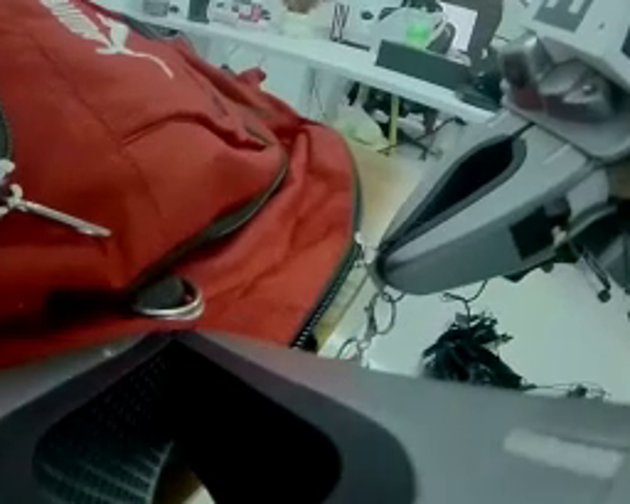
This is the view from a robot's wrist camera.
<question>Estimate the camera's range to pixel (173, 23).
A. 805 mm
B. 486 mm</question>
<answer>A.</answer>
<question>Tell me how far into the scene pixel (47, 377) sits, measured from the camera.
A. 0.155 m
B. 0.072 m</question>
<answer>B.</answer>
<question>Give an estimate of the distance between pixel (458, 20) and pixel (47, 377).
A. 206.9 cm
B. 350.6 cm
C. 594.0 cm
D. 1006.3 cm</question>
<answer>B.</answer>
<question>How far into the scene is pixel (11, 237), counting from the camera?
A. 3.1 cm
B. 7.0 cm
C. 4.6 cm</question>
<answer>B.</answer>
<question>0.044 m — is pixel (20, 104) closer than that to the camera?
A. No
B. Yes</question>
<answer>A.</answer>
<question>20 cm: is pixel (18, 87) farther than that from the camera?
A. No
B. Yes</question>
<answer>A.</answer>
